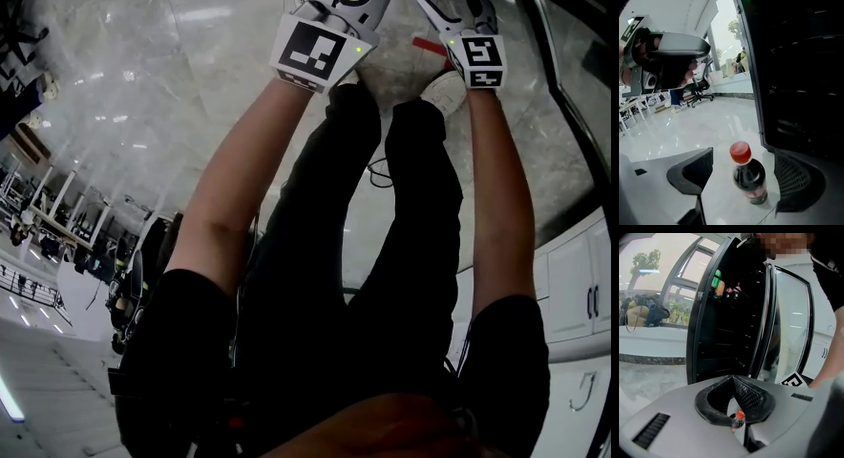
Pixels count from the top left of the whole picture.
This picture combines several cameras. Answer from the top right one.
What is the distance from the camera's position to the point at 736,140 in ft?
1.558

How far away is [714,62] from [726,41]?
705 mm

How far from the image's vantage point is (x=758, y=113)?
0.286 metres

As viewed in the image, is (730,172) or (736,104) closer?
(730,172)

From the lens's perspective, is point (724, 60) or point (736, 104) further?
point (724, 60)

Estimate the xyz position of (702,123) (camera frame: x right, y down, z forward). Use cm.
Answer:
(-29.9, 11.0, 85.4)

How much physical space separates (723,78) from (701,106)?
68.6 cm

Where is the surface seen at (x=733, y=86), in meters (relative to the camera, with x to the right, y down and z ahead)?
(0.034, -0.445, 1.416)

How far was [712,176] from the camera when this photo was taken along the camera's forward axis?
0.981ft

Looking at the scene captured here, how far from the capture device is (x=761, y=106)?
10.29 inches

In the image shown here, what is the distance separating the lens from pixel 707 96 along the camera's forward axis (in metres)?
1.898

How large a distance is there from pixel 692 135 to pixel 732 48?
67.62 inches

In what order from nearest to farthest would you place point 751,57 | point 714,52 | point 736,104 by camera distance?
point 751,57 → point 736,104 → point 714,52

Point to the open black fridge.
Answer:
(829, 66)

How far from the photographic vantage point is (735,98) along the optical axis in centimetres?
152.8

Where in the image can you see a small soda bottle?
[750,180]

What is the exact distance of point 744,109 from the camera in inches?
35.37

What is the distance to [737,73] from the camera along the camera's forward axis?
117.9cm

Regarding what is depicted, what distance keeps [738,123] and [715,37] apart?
229.5cm
